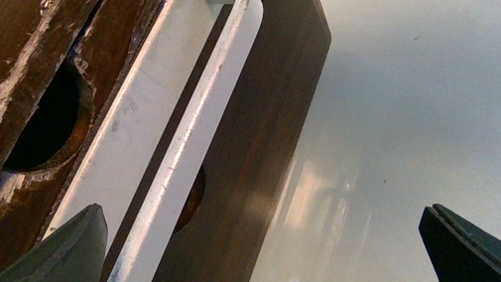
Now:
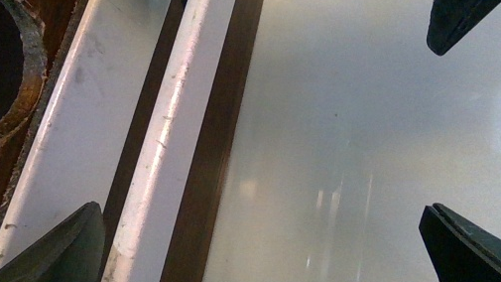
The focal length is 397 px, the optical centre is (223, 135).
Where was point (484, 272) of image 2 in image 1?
on the gripper
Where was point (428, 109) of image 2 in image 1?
[453, 189]
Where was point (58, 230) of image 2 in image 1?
on the gripper
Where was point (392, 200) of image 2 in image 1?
[407, 273]
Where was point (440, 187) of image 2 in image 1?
hidden
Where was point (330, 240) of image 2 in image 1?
out of view
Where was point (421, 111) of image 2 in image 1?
[446, 190]
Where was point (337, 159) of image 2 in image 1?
[359, 223]
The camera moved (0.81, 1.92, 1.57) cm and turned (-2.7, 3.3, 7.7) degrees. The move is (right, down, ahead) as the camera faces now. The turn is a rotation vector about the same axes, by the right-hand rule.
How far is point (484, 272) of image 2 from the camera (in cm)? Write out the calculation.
Match in image 1: it moves with the camera, so can't triangulate
Depth by eye: about 8.0 cm
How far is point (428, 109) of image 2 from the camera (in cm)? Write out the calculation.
Match in image 1: (453, 189)
Lens distortion: small
Corrected for the turn = (453, 189) rotated by (2.7, -3.3, -7.7) degrees = (426, 140)
Disparity in y = 140 - 109 = 31 px
Pixels from centre = 140 - 135 = 5 px
Depth = (focal length * move down - pixels from centre * move ahead) / disparity = (397 * 1.92 - 5 * 1.57) / 31 = (762.24 - 7.85) / 31 = 754.39 / 31 = 24.3 cm
